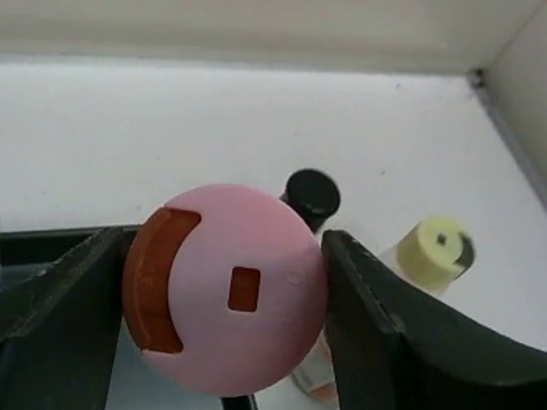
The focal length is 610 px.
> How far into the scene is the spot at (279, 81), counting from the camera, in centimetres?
The spot at (279, 81) sits about 64.4 centimetres away.
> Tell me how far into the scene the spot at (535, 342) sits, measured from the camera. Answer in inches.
Close to 22.3 inches.
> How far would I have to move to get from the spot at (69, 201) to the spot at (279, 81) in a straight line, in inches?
That's roughly 10.6 inches.
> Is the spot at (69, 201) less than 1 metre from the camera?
yes
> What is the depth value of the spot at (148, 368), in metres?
0.428 metres, roughly.
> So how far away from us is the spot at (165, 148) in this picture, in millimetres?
Roughly 542 millimetres from the viewpoint.
